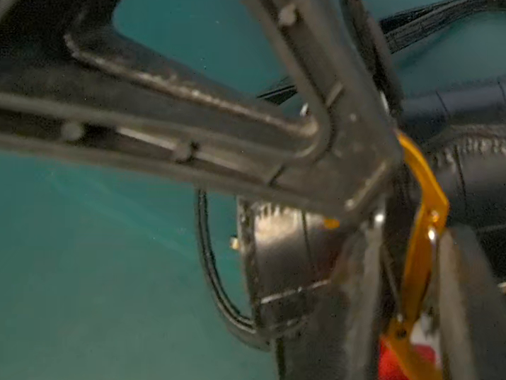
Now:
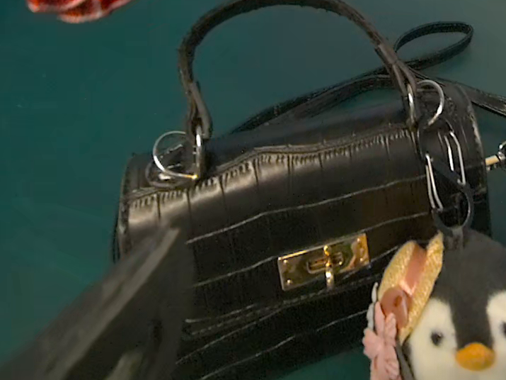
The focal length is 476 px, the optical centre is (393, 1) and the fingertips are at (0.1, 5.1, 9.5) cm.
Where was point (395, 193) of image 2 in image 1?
out of view
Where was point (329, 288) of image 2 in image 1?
out of view
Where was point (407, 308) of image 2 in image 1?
out of view
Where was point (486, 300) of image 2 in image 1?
out of view
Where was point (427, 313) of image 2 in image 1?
out of view
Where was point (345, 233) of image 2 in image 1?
out of view
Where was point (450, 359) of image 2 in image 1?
out of view
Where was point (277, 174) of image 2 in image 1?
[494, 171]
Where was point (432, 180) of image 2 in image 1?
out of view
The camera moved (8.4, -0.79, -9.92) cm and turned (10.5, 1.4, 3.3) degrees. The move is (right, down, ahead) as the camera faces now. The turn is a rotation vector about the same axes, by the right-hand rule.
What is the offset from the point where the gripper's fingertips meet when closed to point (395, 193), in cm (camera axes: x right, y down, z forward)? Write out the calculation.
In image 1: out of view, so can't triangulate
Depth ≈ 23.5 cm
Right of the camera ≈ 0.1 cm
Down from the camera ≈ 8.8 cm
From the fingertips = (right, down, depth) − fingertips = (0.1, 8.8, 23.5) − (0.1, 5.1, 9.5) = (0.0, 3.7, 14.0) cm
Between the fingers? no
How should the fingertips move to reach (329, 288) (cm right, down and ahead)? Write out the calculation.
In image 1: out of view, so can't triangulate
Depth ≈ 24.0 cm
Right of the camera ≈ -3.2 cm
Down from the camera ≈ 13.5 cm
From the fingertips = (right, down, depth) − fingertips = (-3.2, 13.5, 24.0) − (0.1, 5.1, 9.5) = (-3.3, 8.4, 14.5) cm
Between the fingers? no
